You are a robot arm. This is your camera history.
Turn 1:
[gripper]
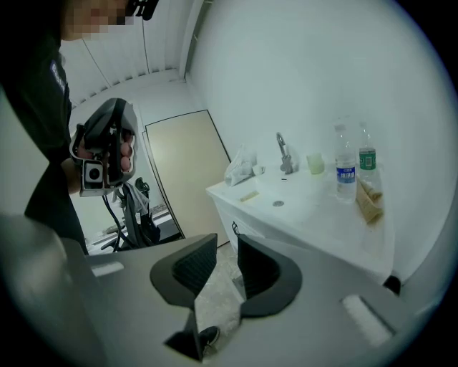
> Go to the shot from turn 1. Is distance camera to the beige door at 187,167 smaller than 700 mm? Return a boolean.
False
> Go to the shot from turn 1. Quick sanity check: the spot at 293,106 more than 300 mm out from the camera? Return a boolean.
True
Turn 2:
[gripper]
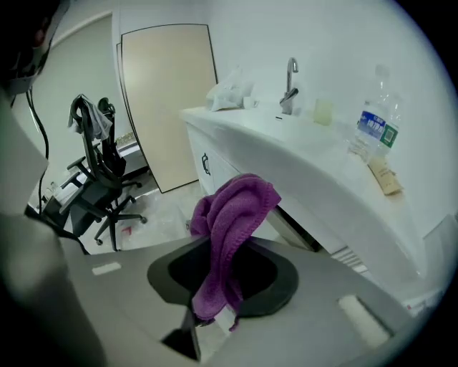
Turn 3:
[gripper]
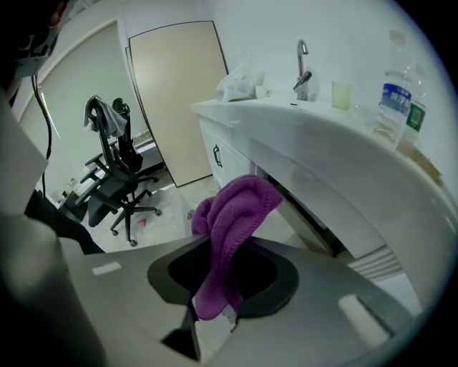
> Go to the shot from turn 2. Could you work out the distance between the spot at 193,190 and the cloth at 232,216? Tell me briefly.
Looks like 1142 mm.
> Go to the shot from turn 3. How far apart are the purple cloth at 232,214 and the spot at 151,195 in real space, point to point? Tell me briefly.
Just about 1500 mm.
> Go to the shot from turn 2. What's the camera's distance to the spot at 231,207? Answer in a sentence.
The spot at 231,207 sits about 94 mm away.
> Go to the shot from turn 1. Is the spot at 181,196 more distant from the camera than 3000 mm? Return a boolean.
False
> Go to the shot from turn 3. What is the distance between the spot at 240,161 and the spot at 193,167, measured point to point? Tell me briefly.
Looks like 937 mm.
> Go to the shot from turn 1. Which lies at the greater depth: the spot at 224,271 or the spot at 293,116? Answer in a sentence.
The spot at 224,271 is the more distant one.
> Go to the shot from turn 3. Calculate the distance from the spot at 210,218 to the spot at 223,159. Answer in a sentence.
I'd say 445 mm.
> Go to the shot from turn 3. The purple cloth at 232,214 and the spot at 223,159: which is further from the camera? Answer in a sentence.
The spot at 223,159 is deeper.
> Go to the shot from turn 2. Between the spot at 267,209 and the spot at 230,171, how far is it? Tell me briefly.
Straight line: 293 mm.
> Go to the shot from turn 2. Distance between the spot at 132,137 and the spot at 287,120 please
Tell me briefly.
About 2197 mm, straight-line.
